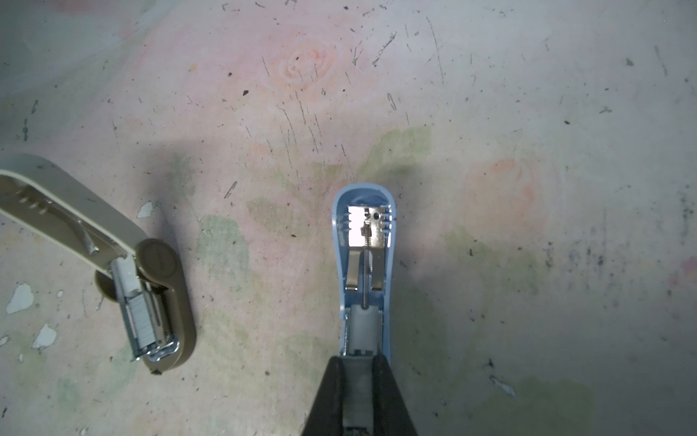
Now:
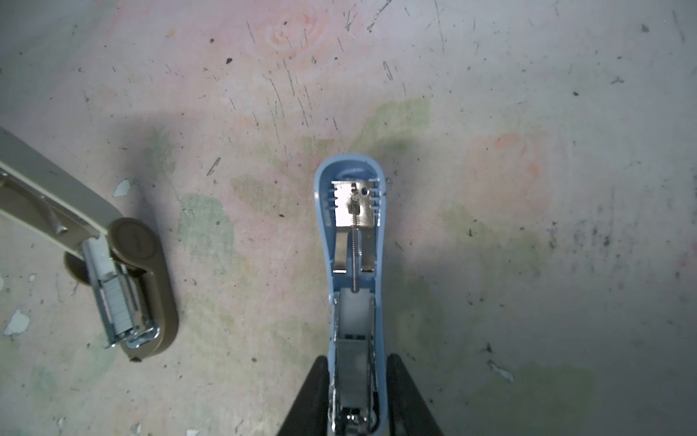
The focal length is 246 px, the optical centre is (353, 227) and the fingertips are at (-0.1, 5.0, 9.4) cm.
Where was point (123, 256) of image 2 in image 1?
[148, 274]
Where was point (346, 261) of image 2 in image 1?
[358, 279]
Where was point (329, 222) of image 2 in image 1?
[343, 242]
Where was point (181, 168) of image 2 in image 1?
[200, 191]
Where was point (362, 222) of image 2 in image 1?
[373, 243]
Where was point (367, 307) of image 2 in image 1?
[375, 324]
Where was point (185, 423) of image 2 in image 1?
[201, 434]
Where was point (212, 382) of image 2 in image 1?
[227, 394]
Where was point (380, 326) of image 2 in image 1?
[387, 341]
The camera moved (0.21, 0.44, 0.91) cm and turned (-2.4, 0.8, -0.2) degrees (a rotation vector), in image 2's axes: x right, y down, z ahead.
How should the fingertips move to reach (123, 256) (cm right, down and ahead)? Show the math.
Same point in image 1: (148, 274)
Lens distortion: small
With the camera's turn undone = (148, 274) rotated by (2.4, -0.8, 0.2) degrees = (143, 263)
Parallax in x = 143 - 123 = 20 px
Pixels from centre = 143 - 353 = -210 px
Depth = (focal length * move right - pixels from centre * move ahead) / parallax = (246 * 0.21 - (-210) * 0.91) / 20 = (51.66 - (-191.1)) / 20 = 242.76 / 20 = 12.1 cm
Right of the camera ≈ -11.4 cm
Down from the camera ≈ 1.3 cm
Offset = (right, down, depth) - fingertips = (-11.4, 1.3, 12.1) - (-0.1, 5.0, 9.4) = (-11.3, -3.7, 2.7) cm
Between the fingers? no
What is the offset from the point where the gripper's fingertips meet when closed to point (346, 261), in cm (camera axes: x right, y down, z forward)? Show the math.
Same point in image 1: (358, 279)
Lens distortion: small
With the camera's turn undone = (358, 279) rotated by (2.4, -0.8, 0.2) degrees = (354, 268)
Parallax in x = 354 - 346 = 8 px, too small to triangulate
Estimated depth ≈ 10.4 cm
Right of the camera = (x - centre x) * depth / focal length = (346 - 353) * 10.4 / 246 = -0.3 cm
Down from the camera = (y - centre y) * depth / focal length = (261 - 227) * 10.4 / 246 = 1.4 cm
Offset = (right, down, depth) - fingertips = (-0.3, 1.4, 10.4) - (-0.1, 5.0, 9.4) = (-0.2, -3.6, 1.0) cm
Between the fingers? no
